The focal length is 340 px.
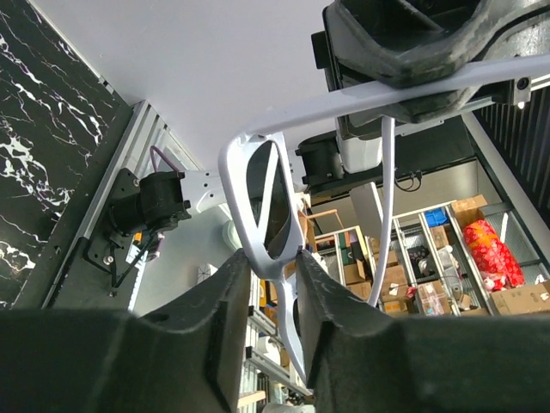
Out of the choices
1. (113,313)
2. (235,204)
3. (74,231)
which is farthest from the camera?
(74,231)

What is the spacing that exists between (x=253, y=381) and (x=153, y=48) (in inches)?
31.74

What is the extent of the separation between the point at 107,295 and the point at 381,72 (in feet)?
1.756

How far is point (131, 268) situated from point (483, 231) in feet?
12.293

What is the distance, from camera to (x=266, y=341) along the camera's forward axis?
0.944 m

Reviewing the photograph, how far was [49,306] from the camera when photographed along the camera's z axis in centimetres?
43.3

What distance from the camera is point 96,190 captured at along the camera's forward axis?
1.852 ft

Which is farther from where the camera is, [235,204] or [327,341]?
[235,204]

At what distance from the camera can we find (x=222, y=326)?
0.072 metres

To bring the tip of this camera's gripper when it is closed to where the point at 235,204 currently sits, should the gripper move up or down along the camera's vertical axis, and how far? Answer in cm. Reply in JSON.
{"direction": "up", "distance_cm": 2.1}

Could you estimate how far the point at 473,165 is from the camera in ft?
14.335

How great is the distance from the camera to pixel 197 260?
0.770 meters

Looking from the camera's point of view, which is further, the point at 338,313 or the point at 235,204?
the point at 235,204

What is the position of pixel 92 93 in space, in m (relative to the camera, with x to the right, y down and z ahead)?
(-0.338, -0.214, 0.611)

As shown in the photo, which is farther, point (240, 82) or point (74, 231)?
point (240, 82)

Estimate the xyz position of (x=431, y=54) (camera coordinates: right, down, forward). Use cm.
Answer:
(4.3, -4.3, 9.1)

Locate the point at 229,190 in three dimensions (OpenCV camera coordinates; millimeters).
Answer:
(-15, -6, 108)

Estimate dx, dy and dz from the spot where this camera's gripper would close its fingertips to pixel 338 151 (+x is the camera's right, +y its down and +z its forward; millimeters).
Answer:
(101, -112, 388)

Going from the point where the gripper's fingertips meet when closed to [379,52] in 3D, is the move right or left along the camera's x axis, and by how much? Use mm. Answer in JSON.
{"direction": "right", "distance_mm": 34}

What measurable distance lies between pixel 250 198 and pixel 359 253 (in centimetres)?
404.6

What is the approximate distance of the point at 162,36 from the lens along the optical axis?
0.653 metres

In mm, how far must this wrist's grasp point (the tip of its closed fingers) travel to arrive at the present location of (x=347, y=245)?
4131

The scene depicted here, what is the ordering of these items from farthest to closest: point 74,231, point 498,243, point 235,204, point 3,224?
point 498,243
point 74,231
point 3,224
point 235,204

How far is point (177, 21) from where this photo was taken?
63.5 cm

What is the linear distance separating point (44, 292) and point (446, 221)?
4.089 meters

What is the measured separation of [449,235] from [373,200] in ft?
10.425

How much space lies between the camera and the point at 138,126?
2.334 ft
